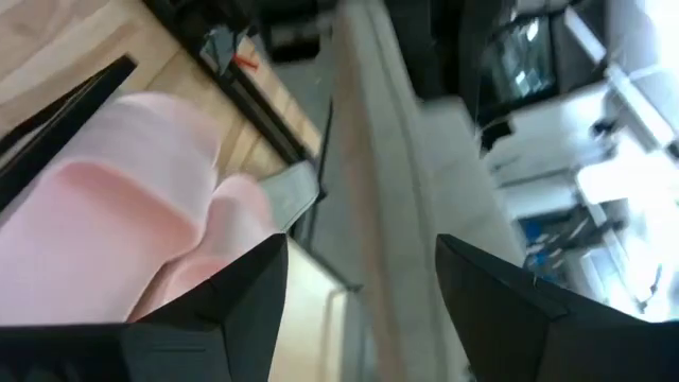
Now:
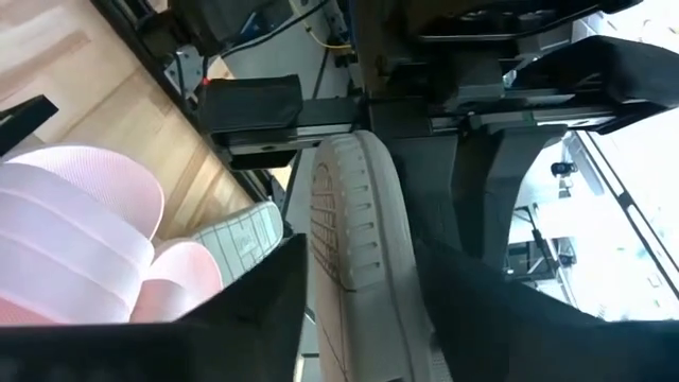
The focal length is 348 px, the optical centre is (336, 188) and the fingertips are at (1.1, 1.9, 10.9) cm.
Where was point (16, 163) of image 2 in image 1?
[116, 103]
